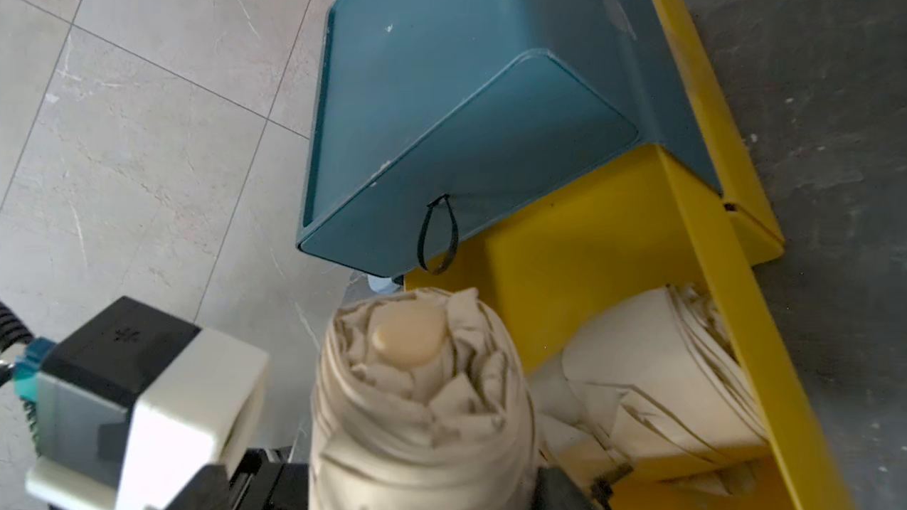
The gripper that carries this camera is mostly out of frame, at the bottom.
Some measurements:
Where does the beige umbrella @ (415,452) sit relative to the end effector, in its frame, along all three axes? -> right: 0.0 centimeters, up: 1.7 centimeters, back: 0.5 centimeters
